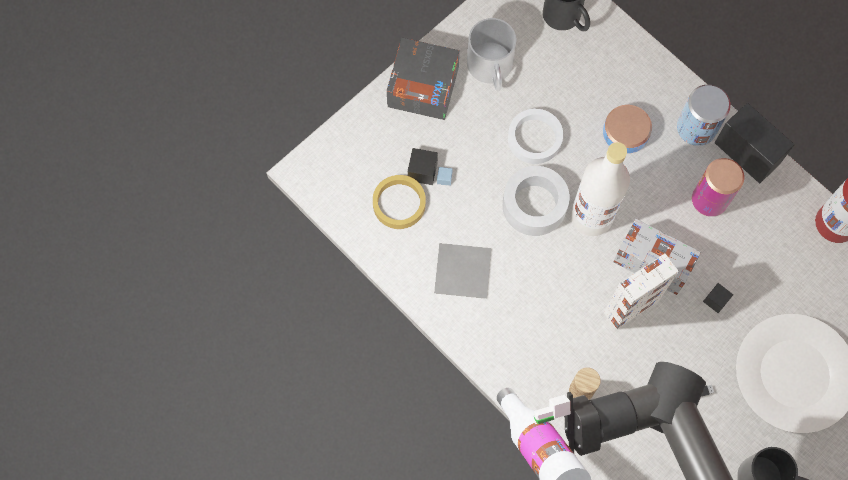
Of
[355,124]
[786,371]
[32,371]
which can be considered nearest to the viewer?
[786,371]

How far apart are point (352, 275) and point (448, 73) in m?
0.844

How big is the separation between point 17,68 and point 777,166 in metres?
1.904

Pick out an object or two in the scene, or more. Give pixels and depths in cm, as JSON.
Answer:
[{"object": "bottle", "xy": [540, 442], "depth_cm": 171.0}]

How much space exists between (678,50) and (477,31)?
1.036m

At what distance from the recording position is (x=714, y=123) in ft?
6.989

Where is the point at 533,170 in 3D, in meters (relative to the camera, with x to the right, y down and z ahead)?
(0.193, -0.123, 2.161)

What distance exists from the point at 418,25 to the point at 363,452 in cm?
109.3

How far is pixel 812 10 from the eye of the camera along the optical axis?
3141 mm

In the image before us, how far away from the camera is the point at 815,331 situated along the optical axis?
82.94 inches

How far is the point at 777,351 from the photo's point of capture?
6.900 feet

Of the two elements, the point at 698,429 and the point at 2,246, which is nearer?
the point at 698,429

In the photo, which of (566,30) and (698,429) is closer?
(698,429)

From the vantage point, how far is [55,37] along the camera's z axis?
122.62 inches

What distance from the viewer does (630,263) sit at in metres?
2.119

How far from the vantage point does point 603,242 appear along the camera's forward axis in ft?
7.118

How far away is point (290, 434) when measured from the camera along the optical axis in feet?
9.170

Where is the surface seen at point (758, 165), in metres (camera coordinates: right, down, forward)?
(0.590, -0.131, 2.160)
